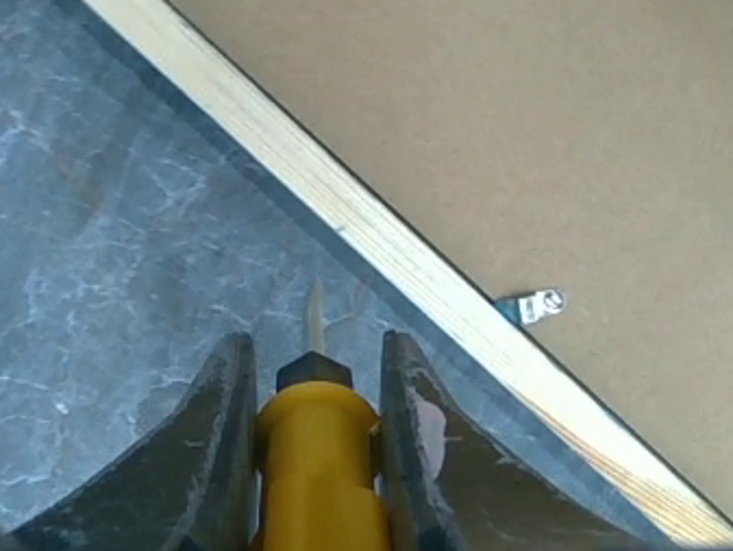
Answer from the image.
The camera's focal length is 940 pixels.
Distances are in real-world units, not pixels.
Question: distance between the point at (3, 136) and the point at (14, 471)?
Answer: 0.100 metres

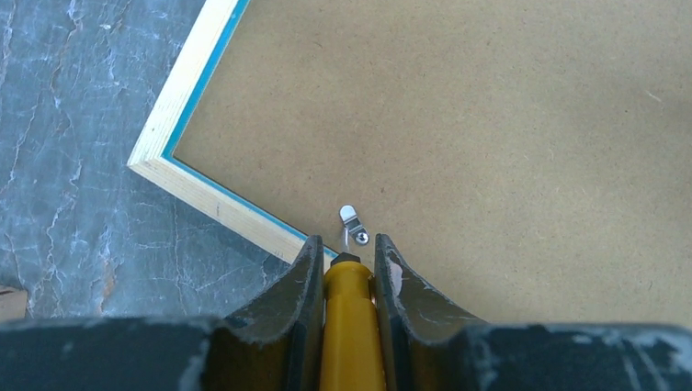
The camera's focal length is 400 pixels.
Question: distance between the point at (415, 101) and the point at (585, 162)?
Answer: 0.086 metres

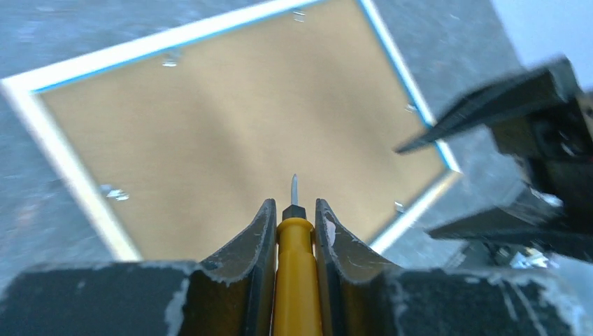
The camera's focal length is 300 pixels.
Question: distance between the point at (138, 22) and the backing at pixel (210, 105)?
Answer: 0.112 metres

